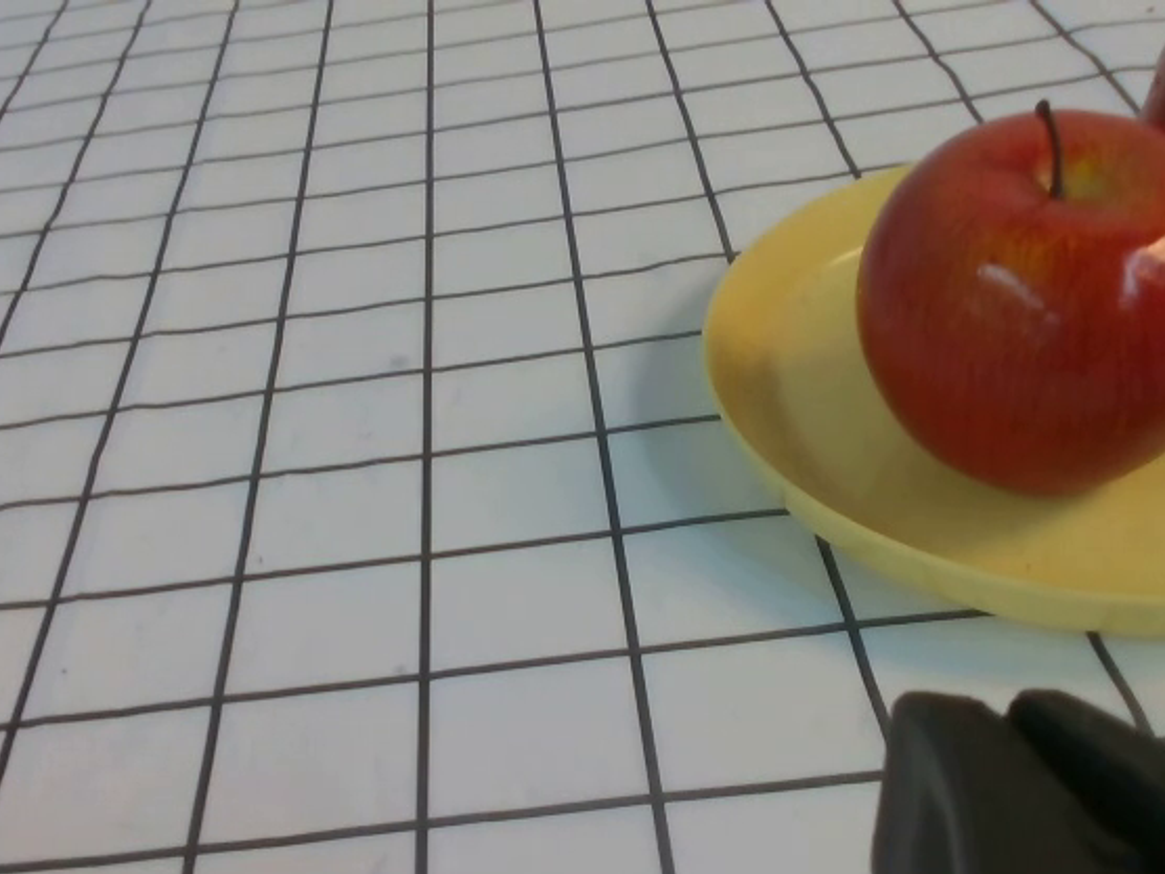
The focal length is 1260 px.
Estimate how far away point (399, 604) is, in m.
0.314
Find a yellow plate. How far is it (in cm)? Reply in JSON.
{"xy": [824, 420], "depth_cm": 33.5}
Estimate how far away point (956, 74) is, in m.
0.466
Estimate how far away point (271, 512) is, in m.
0.347
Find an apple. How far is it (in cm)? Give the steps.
Position in the image: (1031, 296)
Opposite edges: (1017, 116), (1017, 491)
Size in pixels = 491 - 116 = 375 px
True size ≈ 8.1 cm
Distance = focal length · true size / size in pixels = 1260 · 8.1 / 375 = 27.2 cm
